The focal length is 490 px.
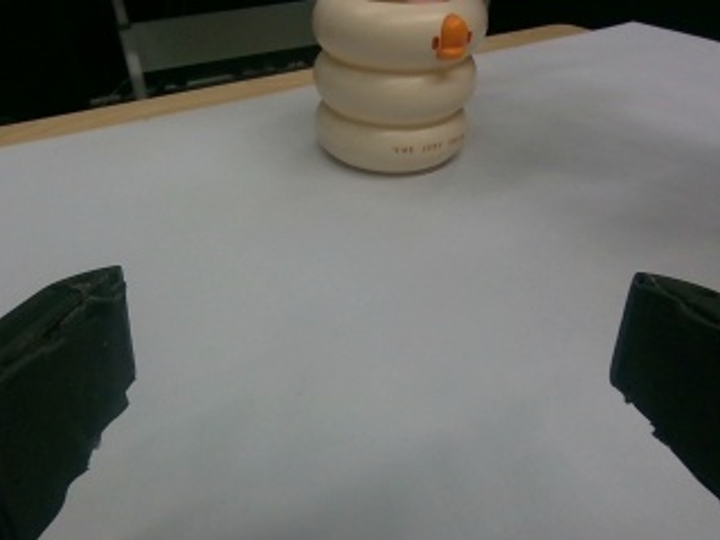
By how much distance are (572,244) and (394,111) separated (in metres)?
0.122

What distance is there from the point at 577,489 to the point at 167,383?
15.0cm

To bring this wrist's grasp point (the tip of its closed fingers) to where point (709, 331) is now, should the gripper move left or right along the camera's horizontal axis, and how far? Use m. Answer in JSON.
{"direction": "right", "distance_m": 0.048}

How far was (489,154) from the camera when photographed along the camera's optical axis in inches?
13.56

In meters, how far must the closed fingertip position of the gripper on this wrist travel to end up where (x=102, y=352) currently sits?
0.058

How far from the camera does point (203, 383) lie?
0.615ft

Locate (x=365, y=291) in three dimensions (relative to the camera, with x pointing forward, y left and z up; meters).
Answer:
(0.232, -0.002, -0.010)

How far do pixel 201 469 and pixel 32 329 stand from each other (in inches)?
4.43

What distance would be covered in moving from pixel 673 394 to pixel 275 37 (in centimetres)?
190.4

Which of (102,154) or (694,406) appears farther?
(102,154)

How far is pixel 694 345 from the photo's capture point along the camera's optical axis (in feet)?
0.243

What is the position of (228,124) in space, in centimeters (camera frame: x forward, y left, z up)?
(37.1, 10.2, 11.2)

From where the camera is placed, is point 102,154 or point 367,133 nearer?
point 367,133

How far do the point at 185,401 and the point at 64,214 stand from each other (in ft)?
0.529

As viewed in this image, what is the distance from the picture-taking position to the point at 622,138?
368 mm

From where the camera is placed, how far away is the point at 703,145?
365 millimetres

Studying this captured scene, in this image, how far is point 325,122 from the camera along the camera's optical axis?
316 millimetres

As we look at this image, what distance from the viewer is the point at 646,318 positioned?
3.23 inches

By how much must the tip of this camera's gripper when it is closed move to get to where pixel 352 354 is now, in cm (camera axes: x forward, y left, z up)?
(8.8, 0.5, -2.7)

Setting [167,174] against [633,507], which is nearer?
[633,507]

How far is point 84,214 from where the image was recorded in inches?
10.70

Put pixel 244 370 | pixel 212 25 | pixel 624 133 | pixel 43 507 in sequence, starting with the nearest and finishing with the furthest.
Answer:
1. pixel 43 507
2. pixel 244 370
3. pixel 624 133
4. pixel 212 25

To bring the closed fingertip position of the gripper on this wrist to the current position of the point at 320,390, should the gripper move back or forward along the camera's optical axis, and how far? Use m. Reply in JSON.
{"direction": "forward", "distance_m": 0.074}

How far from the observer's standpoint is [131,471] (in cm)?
15.9

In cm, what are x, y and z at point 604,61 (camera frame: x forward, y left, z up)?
(50.6, -24.4, 20.9)

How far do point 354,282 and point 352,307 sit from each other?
1.7 centimetres

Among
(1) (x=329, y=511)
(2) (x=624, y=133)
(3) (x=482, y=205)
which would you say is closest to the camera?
(1) (x=329, y=511)
